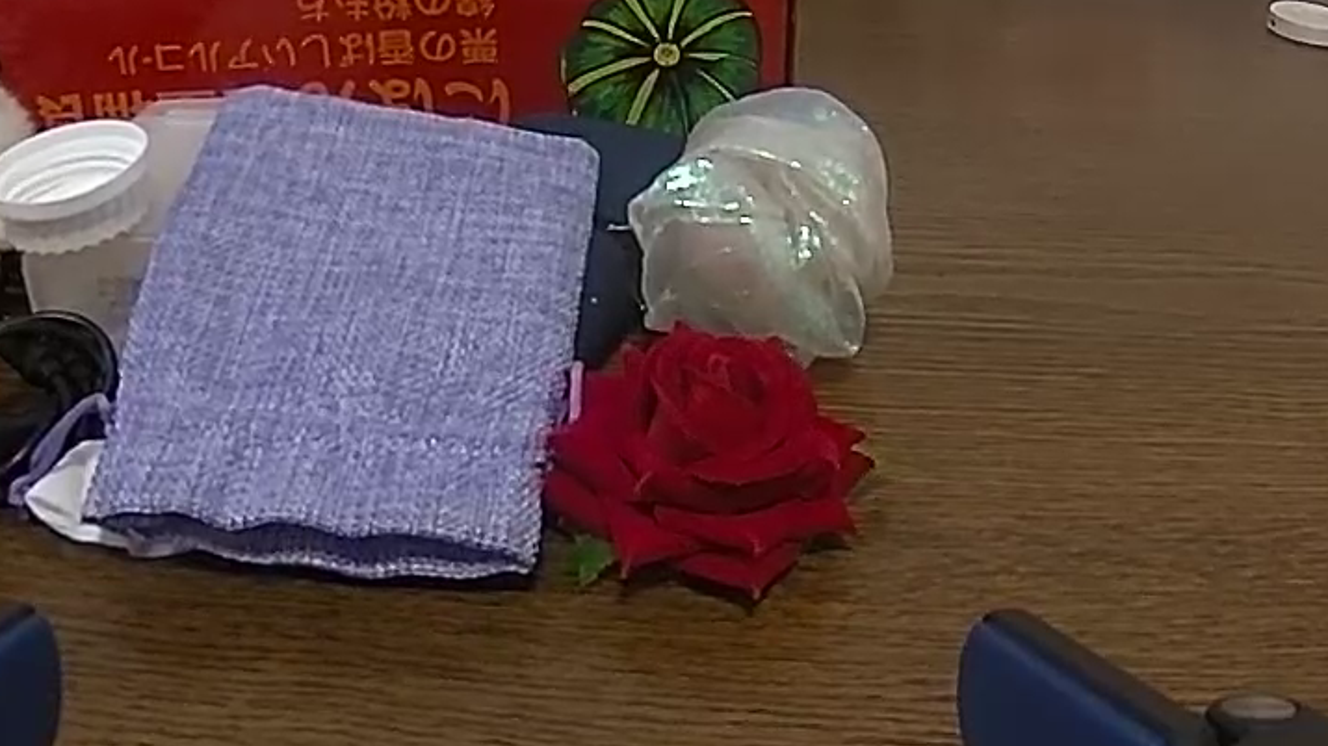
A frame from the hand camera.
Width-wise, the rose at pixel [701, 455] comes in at 5.0 centimetres.
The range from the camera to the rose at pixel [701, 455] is 25.0 centimetres.
